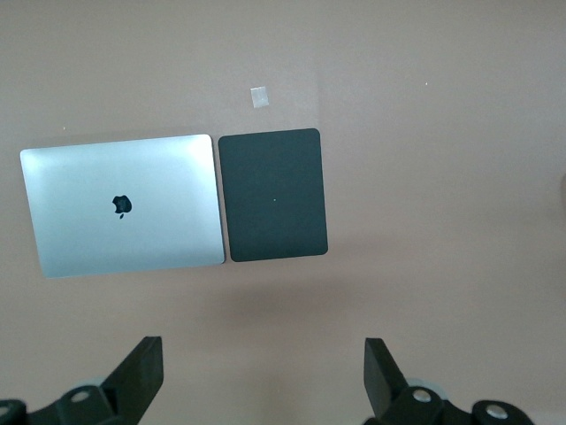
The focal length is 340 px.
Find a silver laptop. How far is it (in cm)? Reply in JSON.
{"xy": [130, 205], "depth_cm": 55.3}
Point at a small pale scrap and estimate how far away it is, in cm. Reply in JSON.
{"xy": [260, 99], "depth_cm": 54.0}
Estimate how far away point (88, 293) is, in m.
0.581
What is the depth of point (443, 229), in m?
0.575
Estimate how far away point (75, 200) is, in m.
0.552
